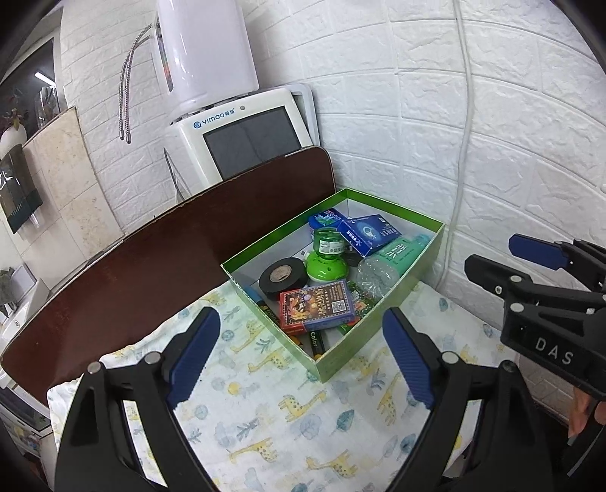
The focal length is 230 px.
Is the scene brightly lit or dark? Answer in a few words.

Brightly lit

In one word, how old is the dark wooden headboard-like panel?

Unknown

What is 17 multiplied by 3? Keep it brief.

It's 51

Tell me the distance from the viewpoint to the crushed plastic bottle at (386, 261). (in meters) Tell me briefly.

Maybe 0.263 m.

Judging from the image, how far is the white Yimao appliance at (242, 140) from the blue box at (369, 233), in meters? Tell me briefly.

Close to 0.244 m.

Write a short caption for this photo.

Box of assorted items on a patterned cloth

